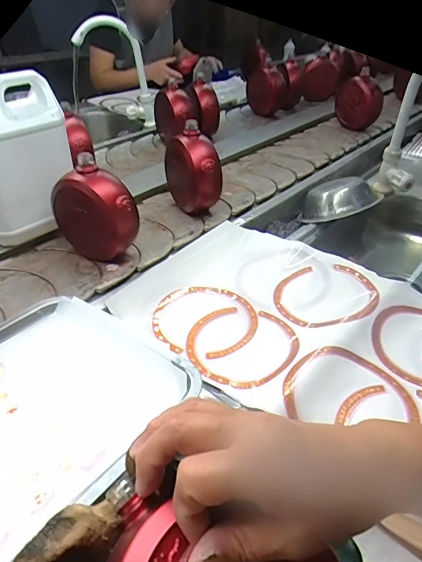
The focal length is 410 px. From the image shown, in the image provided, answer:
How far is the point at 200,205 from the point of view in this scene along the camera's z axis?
76.9 centimetres

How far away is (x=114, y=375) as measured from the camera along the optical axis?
0.421 m

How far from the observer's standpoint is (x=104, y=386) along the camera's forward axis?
0.412 m

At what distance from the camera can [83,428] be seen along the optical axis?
1.243 ft

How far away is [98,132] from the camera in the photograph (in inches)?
58.54

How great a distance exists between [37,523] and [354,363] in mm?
353

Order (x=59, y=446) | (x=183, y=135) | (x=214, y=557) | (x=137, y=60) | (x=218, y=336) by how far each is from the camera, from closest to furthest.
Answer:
(x=214, y=557) < (x=59, y=446) < (x=218, y=336) < (x=183, y=135) < (x=137, y=60)

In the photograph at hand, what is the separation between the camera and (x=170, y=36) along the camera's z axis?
1.906m

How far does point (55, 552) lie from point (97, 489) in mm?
96

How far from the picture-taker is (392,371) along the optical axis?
474 millimetres

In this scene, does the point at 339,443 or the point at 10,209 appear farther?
the point at 10,209

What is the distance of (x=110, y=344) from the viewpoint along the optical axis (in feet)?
1.481

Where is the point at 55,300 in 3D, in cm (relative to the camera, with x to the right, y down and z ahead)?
(-19.7, 2.5, 52.1)

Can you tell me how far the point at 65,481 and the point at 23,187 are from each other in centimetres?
44.9

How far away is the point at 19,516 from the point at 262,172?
84.2 cm

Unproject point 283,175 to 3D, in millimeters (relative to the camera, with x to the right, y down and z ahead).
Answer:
(169, -248, 964)

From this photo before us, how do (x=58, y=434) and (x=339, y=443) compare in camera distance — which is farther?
(x=58, y=434)

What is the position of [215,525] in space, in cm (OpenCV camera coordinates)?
(0.2, 12.4, 20.8)

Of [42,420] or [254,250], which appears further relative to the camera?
[254,250]

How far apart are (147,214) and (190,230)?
10.8 cm

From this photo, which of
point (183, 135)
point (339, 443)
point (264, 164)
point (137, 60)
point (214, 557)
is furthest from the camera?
point (137, 60)

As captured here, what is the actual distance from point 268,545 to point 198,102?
3.583ft

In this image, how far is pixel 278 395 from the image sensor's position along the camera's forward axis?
0.437 metres
